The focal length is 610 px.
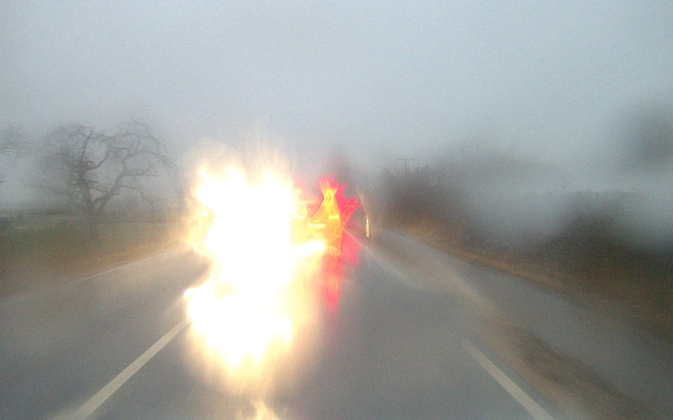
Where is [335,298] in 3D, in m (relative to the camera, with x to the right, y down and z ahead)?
(-0.04, 2.57, 18.78)

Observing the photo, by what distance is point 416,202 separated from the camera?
147 ft

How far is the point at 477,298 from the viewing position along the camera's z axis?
36.8 ft

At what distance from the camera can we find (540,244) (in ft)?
59.5

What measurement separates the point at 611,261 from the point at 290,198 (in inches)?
358

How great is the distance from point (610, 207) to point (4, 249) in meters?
16.1

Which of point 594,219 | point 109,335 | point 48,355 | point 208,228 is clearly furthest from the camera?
point 208,228

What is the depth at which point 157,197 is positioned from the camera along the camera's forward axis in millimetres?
45187

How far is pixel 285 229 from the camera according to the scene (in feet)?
61.6

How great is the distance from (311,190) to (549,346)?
1213 cm

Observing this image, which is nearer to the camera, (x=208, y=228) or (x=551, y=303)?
(x=551, y=303)

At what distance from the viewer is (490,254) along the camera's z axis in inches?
898

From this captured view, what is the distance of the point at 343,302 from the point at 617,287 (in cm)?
829

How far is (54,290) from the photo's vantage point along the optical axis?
1195cm

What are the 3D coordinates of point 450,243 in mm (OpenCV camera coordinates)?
(5272, 1454, 28364)

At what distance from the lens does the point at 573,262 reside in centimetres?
1573

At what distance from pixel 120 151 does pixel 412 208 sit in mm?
20477

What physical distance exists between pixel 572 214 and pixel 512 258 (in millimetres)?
2627

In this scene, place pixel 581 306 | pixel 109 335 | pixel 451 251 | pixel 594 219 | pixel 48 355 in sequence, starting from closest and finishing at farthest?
pixel 48 355, pixel 109 335, pixel 581 306, pixel 594 219, pixel 451 251

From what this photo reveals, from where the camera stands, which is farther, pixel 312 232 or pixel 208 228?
pixel 208 228

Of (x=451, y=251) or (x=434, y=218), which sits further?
(x=434, y=218)

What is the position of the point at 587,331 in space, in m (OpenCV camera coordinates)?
(3.49, 1.61, 8.56)

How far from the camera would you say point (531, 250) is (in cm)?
1851
